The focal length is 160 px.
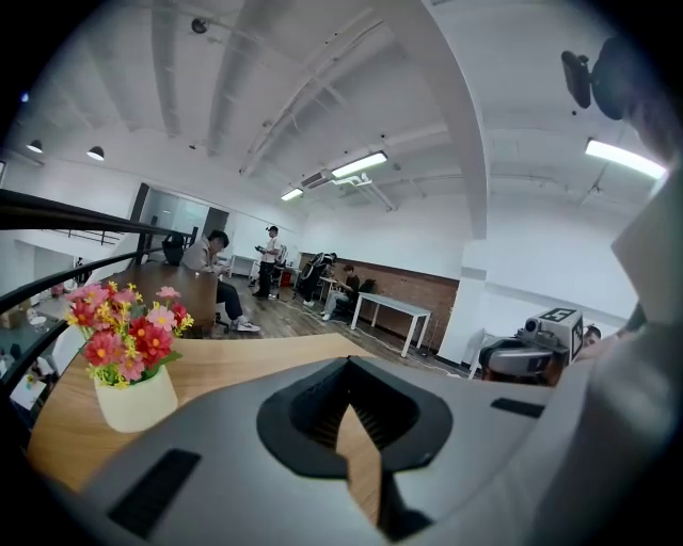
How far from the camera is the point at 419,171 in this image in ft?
8.195

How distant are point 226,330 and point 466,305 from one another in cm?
340.5

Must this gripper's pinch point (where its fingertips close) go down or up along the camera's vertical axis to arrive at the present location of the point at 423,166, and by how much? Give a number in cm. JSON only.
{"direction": "up", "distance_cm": 198.5}

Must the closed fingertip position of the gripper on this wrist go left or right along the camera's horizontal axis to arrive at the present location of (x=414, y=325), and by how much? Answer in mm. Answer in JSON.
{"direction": "right", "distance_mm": 1041}

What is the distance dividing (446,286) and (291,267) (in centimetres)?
494.9

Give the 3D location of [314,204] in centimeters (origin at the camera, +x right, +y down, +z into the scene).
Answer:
(-109.2, -257.3, 546.7)

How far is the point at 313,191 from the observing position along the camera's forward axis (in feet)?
14.275

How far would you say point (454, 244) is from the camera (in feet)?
8.420

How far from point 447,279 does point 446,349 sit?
1217 millimetres

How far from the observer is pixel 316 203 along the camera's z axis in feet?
17.268

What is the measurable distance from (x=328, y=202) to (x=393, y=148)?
288.9 centimetres

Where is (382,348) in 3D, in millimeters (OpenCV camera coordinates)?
(621, 1195, 2467)

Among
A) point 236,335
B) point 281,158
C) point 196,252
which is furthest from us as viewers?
point 281,158

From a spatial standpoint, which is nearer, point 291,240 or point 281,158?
point 281,158

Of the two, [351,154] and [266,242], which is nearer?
[351,154]

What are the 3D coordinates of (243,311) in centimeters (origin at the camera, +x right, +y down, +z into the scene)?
(-164.7, 60.0, 235.1)

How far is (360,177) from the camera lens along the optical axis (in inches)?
107.84

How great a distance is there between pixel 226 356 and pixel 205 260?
4.814 ft

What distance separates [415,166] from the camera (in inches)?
96.08

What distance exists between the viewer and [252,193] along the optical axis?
15.617ft

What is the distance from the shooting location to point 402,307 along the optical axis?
249.3 cm

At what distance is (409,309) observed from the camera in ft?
7.962

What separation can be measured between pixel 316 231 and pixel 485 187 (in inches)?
201.63

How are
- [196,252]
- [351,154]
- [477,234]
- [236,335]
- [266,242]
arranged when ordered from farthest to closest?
[266,242], [351,154], [477,234], [236,335], [196,252]

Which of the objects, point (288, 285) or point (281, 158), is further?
point (288, 285)

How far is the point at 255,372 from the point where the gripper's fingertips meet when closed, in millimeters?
325

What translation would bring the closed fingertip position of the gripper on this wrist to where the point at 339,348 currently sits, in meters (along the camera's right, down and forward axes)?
(-0.025, 0.211, 0.443)
